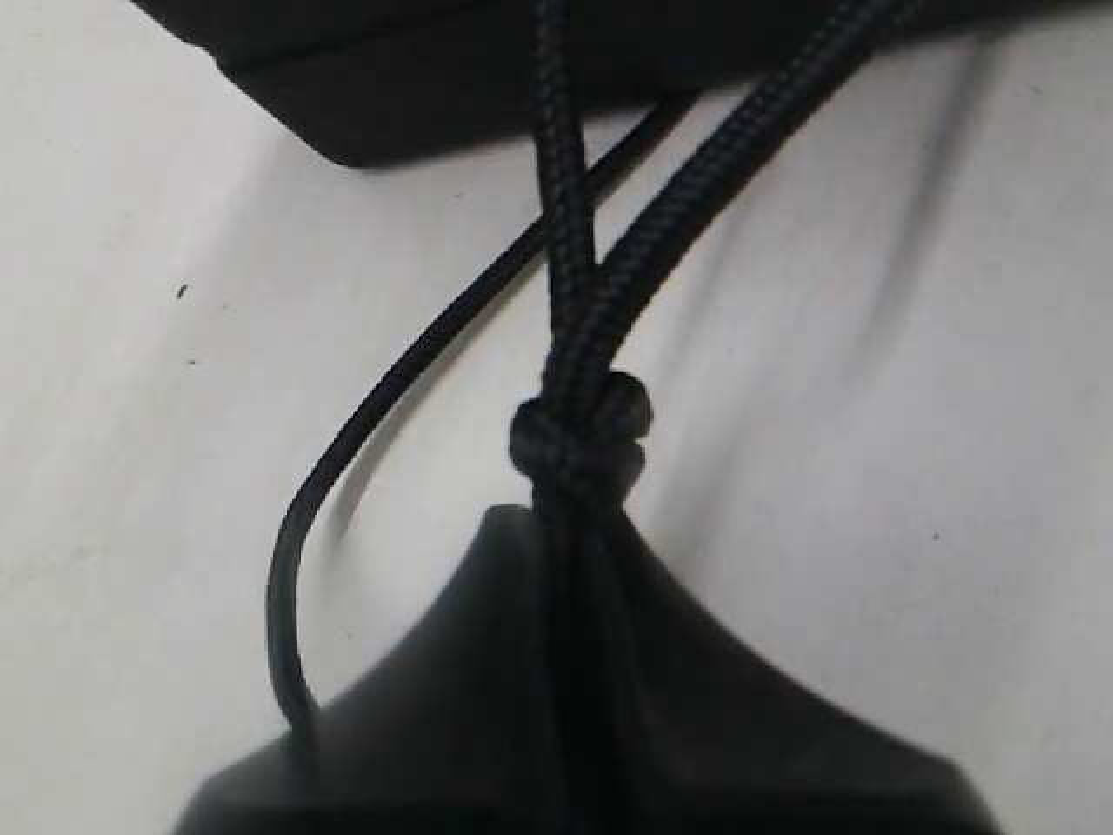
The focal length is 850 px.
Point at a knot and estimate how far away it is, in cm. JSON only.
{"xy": [593, 460], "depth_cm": 12.0}
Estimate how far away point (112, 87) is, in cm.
30.2
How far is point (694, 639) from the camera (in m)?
0.080
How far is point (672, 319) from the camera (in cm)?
22.9
